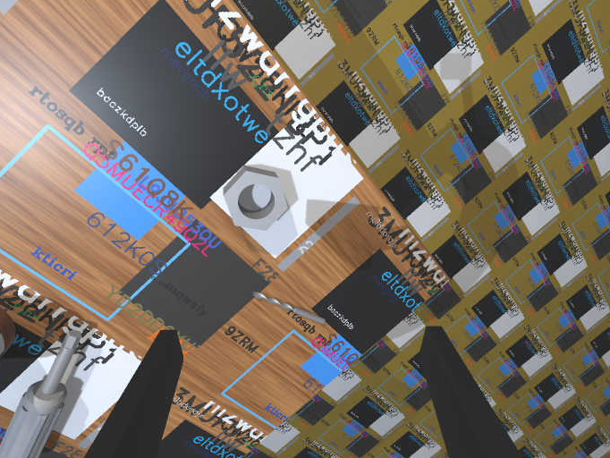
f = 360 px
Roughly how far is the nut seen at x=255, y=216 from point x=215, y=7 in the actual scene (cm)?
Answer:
Roughly 13.1 cm in a straight line.
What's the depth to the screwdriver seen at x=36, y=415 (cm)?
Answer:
25.6 cm from the camera.
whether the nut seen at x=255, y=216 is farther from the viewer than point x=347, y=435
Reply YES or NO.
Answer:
NO.
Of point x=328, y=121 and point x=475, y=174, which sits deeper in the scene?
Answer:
The more distant is point x=475, y=174.
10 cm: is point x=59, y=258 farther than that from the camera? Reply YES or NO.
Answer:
YES.
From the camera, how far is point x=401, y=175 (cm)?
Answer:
Roughly 99.6 cm from the viewpoint.
